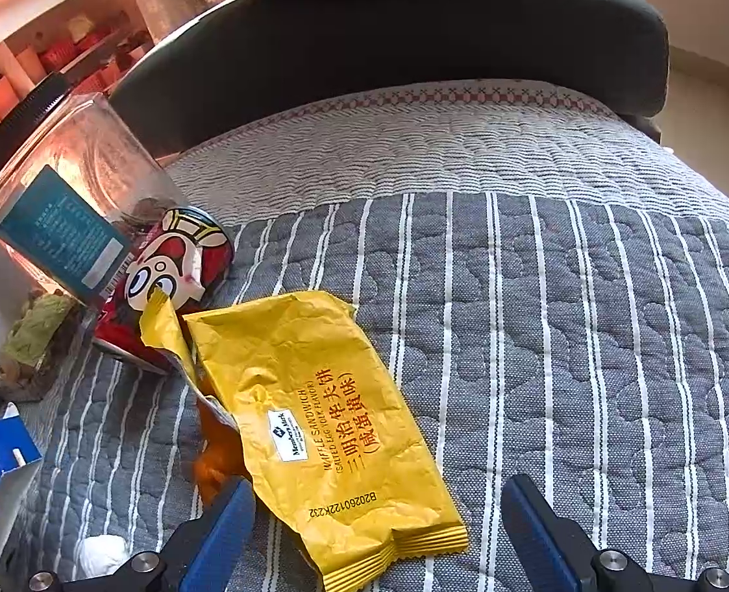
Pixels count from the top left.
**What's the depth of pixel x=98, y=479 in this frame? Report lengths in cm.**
Around 17.1 centimetres.

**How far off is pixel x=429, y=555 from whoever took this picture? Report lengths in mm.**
120 millimetres, roughly.

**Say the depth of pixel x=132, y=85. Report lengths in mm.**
Pixel x=132, y=85 sits about 349 millimetres away.

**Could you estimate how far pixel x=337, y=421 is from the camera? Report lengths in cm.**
About 14.3 centimetres.

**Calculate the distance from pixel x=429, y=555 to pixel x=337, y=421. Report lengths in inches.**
About 2.4 inches.

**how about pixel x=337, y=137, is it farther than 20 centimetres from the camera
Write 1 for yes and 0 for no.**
1

